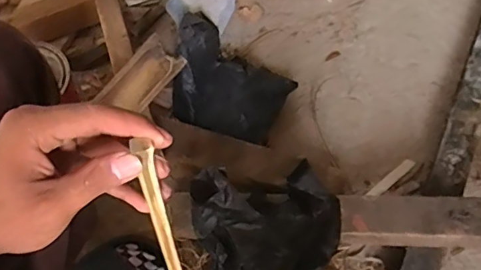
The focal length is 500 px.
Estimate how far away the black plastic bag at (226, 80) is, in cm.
89.0
